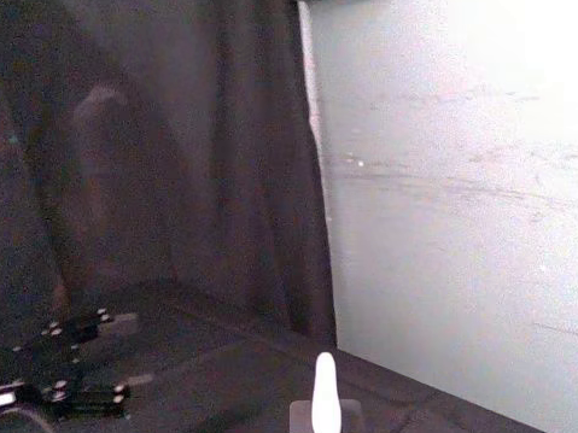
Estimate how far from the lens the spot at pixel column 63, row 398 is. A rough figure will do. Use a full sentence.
The distance from the camera to the spot at pixel column 63, row 398 is 0.35 m.
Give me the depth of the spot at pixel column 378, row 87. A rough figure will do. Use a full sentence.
The distance between the lens and the spot at pixel column 378, row 87 is 0.81 m.
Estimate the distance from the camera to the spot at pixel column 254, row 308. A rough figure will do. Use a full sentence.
The estimated depth of the spot at pixel column 254, row 308 from the camera is 0.98 m.
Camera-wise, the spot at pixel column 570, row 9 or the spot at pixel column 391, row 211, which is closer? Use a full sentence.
Out of the spot at pixel column 570, row 9 and the spot at pixel column 391, row 211, closest to the camera is the spot at pixel column 570, row 9.
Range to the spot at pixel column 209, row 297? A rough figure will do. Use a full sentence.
The z-distance from the camera to the spot at pixel column 209, row 297 is 0.80 m.
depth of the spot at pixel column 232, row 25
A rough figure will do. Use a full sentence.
The estimated depth of the spot at pixel column 232, row 25 from the camera is 0.86 m.
